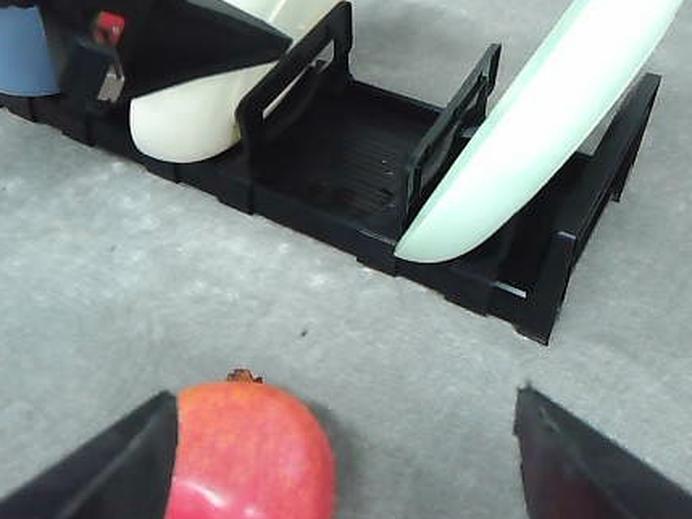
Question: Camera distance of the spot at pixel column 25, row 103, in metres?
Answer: 0.468 metres

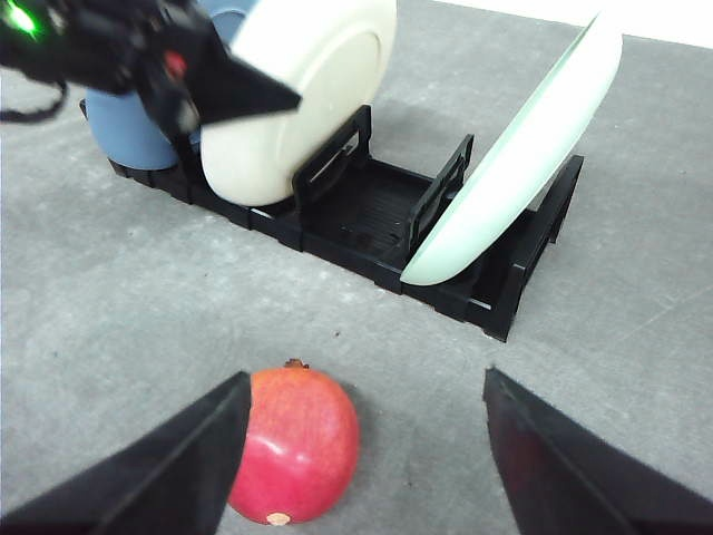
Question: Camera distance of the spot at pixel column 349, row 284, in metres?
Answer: 0.393 metres

